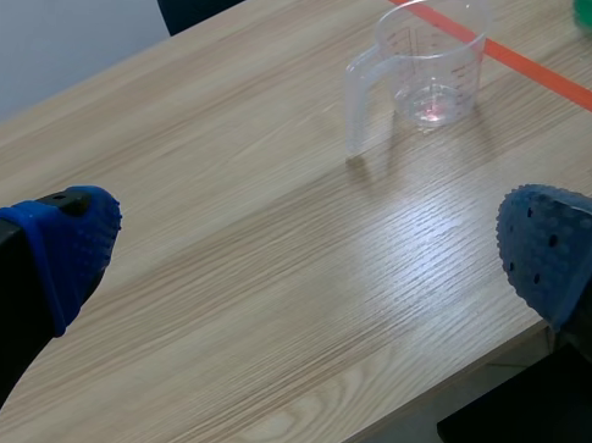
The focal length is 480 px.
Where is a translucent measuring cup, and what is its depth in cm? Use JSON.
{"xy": [431, 38], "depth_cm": 43.1}
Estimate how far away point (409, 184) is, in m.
0.393
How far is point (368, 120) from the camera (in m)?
0.458
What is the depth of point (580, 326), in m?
0.089
